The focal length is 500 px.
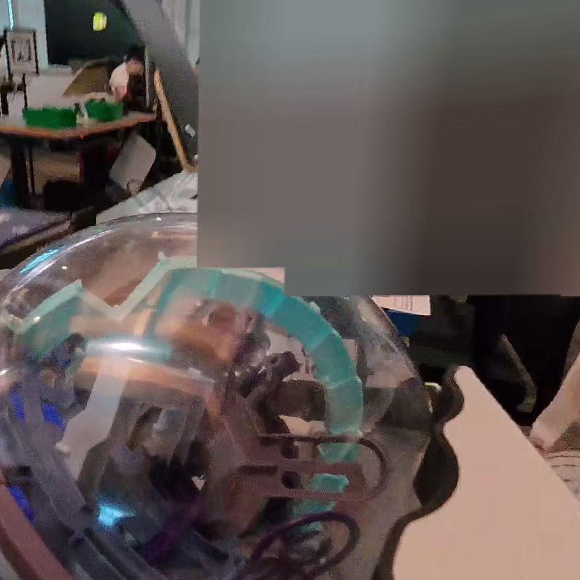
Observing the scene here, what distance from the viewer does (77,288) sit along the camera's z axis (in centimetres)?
12.4

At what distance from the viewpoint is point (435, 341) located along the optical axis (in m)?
1.349

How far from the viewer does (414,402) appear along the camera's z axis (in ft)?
0.457

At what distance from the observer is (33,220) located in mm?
573

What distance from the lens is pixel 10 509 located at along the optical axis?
81 millimetres

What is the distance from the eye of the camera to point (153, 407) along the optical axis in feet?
0.354
